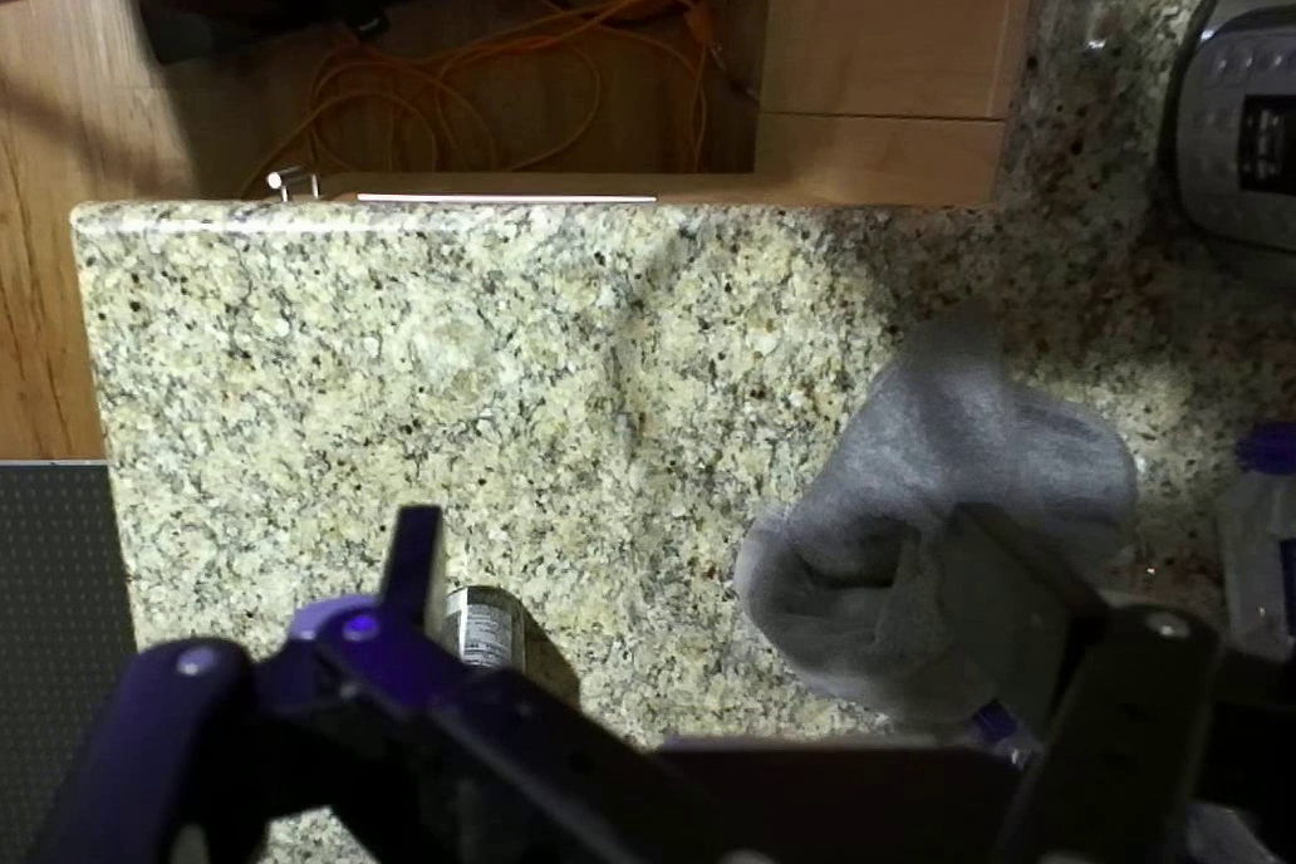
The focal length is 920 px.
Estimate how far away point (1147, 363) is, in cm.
59.0
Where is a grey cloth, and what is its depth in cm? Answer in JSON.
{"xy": [960, 437], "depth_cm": 51.1}
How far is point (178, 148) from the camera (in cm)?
134.0
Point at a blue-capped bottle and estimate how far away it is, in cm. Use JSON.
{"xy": [1272, 506], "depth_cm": 57.8}
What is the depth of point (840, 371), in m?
0.587
